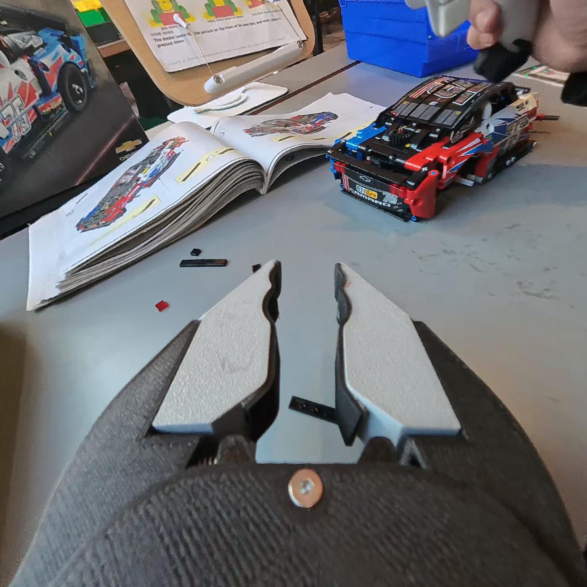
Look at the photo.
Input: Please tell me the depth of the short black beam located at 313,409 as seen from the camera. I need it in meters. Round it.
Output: approx. 0.17m
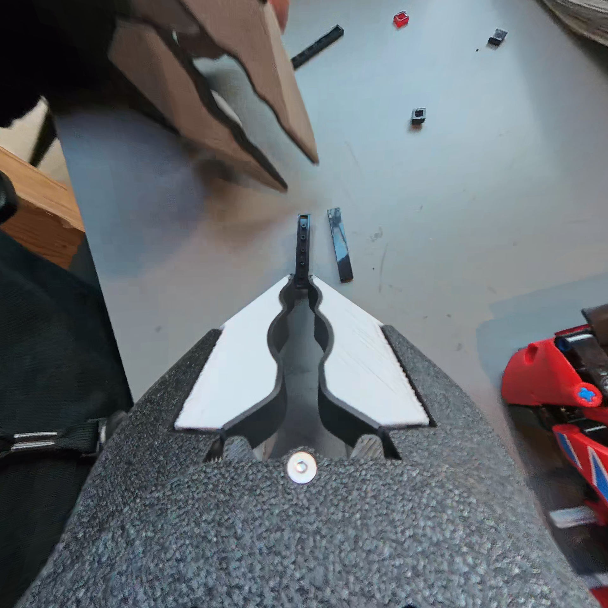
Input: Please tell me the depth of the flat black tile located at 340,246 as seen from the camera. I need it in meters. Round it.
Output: approx. 0.16m
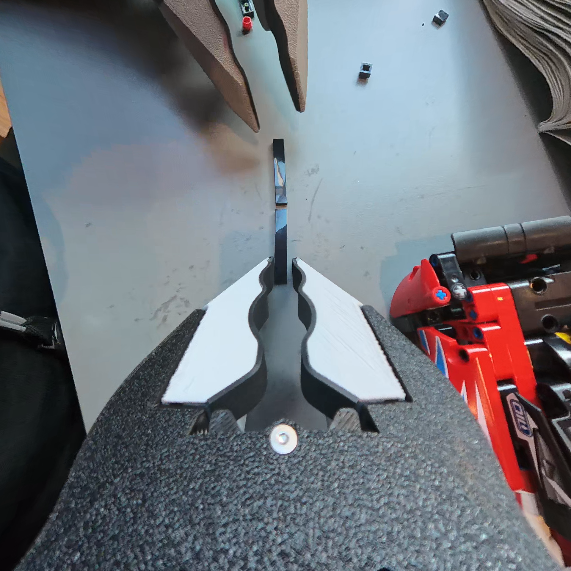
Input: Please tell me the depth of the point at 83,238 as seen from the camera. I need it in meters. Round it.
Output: approx. 0.16m
